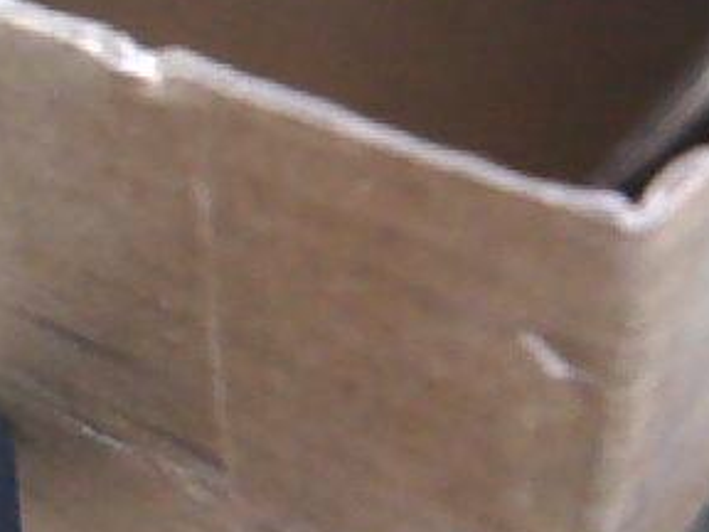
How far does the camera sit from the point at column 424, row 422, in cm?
Looks like 8.7 centimetres.
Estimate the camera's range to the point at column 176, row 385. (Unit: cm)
Roughly 10.2 centimetres from the viewpoint.
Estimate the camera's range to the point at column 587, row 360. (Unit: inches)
The depth is 2.9 inches.
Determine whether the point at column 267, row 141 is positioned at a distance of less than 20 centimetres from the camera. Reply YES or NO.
YES
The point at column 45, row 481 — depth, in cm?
That's 12.8 centimetres.
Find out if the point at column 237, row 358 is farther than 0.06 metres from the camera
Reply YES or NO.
YES
